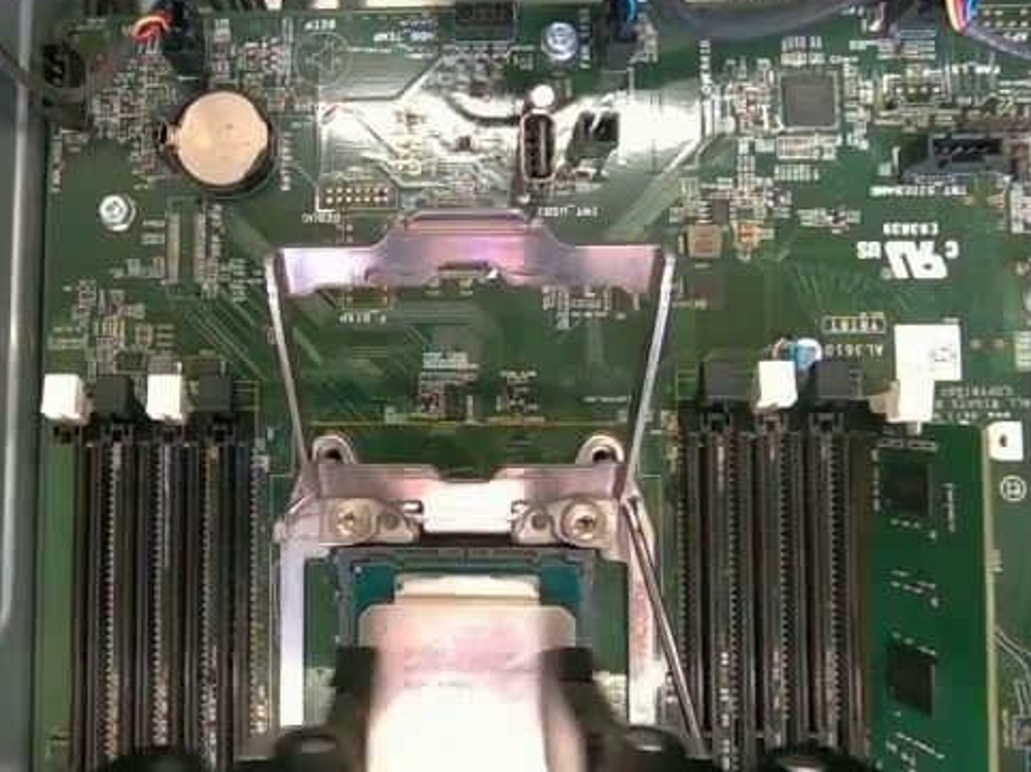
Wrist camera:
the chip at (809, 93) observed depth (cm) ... 17.5
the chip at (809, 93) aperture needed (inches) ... 0.4
